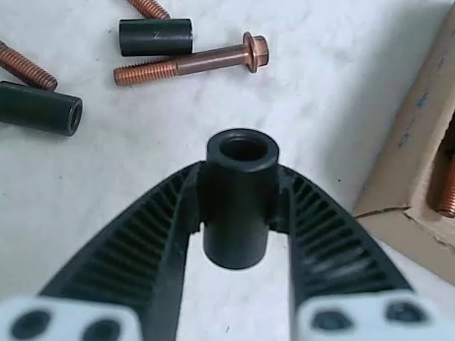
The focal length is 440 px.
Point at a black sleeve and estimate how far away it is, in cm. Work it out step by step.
Position in the image: (240, 216)
Edge pixels: (236, 269), (245, 129)
Size in pixels = √((245 - 236)² + (269 - 129)²) = 140 px
Real size ≈ 4.1 cm
Distance = focal length × real size / size in pixels = 440 × 4.1 / 140 = 12.9 cm
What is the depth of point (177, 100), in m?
0.209
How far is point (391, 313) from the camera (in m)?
0.077
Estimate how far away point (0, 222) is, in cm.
17.8
